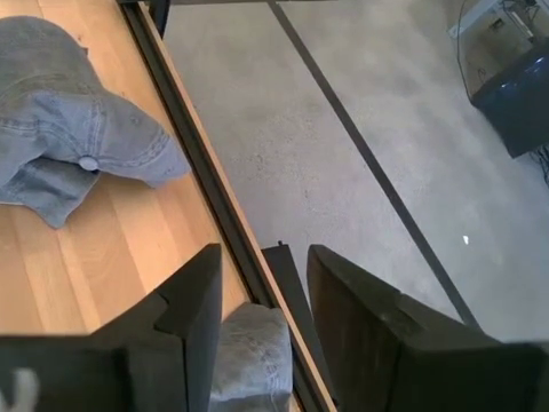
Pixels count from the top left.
### Pushing it away from the image centre, which direction does the grey hat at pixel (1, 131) go: left or right? Answer in JSON.
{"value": "left"}

### Suppose the grey hat is slid to the left in the camera's view while the gripper stays still. Relative to the gripper, is the grey hat moving away from it or toward it? Answer in JSON.
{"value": "away from it"}

